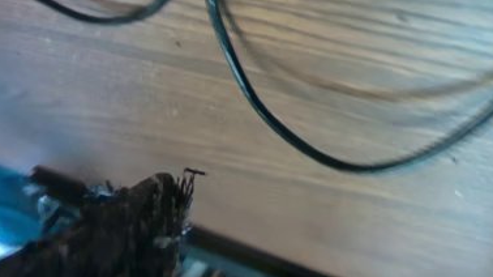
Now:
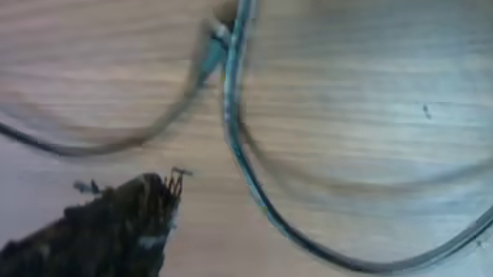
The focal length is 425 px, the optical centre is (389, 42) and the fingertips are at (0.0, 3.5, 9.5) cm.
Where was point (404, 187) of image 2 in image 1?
[383, 96]
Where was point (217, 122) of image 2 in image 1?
[205, 7]
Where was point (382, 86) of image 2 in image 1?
out of view
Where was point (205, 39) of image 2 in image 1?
out of view
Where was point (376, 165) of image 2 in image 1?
[355, 69]
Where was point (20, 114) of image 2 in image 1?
out of view
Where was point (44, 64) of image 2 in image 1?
out of view
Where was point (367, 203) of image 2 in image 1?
[348, 105]
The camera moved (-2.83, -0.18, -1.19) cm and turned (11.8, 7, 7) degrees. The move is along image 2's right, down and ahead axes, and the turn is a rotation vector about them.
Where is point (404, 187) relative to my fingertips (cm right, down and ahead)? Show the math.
Match in image 1: (383, 96)
Lens distortion: small
With the camera's turn undone = (383, 96) rotated by (-11.8, -7, -7) degrees = (342, 193)
Shift in x = 342 - 404 = -62 px
Pixels from centre = 342 - 389 = -47 px
Depth = (focal length * move right - pixels from centre * move ahead) / shift = (425 * (-2.83) - (-47) * (-1.19)) / (-62) = (-1202.75 - 55.93) / (-62) = -1258.68 / (-62) = 20.3 cm
Right of the camera = (x - centre x) * depth / focal length = (404 - 389) * 20.3 / 425 = 0.7 cm
Down from the camera = (y - centre y) * depth / focal length = (187 - 42) * 20.3 / 425 = 6.9 cm
From the fingertips = (right, down, depth) - fingertips = (0.7, 6.9, 20.3) - (0.0, 3.5, 9.5) = (0.7, 3.4, 10.8) cm
Between the fingers? no
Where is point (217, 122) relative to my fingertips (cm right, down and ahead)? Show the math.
Match in image 1: (205, 7)
Lens distortion: small
With the camera's turn undone = (205, 7) rotated by (-11.8, -7, -7) degrees = (140, 123)
Shift in x = 140 - 217 = -77 px
Pixels from centre = 140 - 389 = -249 px
Depth = (focal length * move right - pixels from centre * move ahead) / shift = (425 * (-2.83) - (-249) * (-1.19)) / (-77) = (-1202.75 - 296.31) / (-77) = -1499.06 / (-77) = 19.5 cm
Right of the camera = (x - centre x) * depth / focal length = (217 - 389) * 19.5 / 425 = -7.9 cm
Down from the camera = (y - centre y) * depth / focal length = (122 - 42) * 19.5 / 425 = 3.7 cm
From the fingertips = (right, down, depth) - fingertips = (-7.9, 3.7, 19.5) - (0.0, 3.5, 9.5) = (-7.9, 0.2, 10.0) cm
Between the fingers? no
